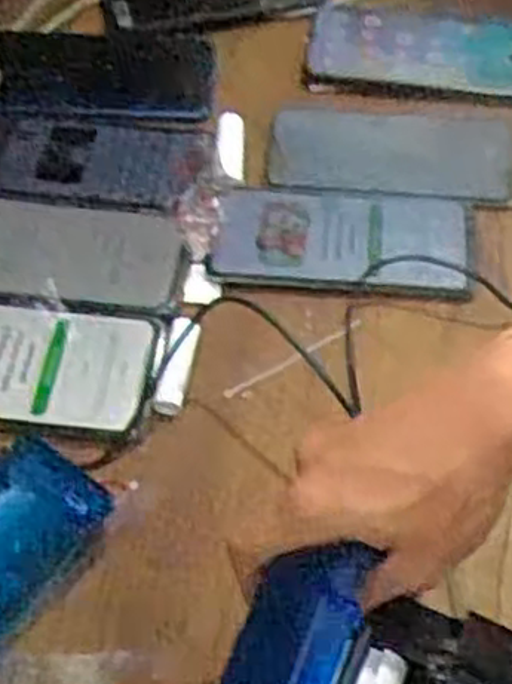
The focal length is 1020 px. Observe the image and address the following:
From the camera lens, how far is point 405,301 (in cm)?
61.1

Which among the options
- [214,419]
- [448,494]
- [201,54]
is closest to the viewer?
[448,494]

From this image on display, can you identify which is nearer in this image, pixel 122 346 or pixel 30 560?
pixel 30 560

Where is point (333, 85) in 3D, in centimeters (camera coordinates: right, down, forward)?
(5.5, -18.0, 71.3)

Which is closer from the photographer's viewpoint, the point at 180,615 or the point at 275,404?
the point at 180,615

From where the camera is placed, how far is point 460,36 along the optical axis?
728mm

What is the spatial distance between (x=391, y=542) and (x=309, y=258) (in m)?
0.27

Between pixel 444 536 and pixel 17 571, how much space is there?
24.2 centimetres

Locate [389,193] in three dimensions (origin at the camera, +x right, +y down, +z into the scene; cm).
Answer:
(8.6, -9.6, 65.3)

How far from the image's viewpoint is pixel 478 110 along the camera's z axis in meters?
0.69

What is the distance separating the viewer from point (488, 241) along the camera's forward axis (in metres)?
0.64

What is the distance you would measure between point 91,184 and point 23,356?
138 mm

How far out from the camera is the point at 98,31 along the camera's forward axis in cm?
76.2

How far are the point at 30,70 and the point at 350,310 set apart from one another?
30.5 centimetres

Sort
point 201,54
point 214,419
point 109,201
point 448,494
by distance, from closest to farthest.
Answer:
point 448,494, point 214,419, point 109,201, point 201,54

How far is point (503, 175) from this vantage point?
0.66 metres

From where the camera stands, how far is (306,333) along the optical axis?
1.985 feet

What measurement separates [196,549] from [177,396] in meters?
0.09

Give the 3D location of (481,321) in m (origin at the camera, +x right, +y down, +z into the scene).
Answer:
(0.135, -0.012, 0.600)

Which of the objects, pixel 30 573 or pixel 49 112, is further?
pixel 49 112

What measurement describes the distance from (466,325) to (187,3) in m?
0.33

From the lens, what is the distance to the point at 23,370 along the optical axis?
58.4cm

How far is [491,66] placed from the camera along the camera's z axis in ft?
2.34
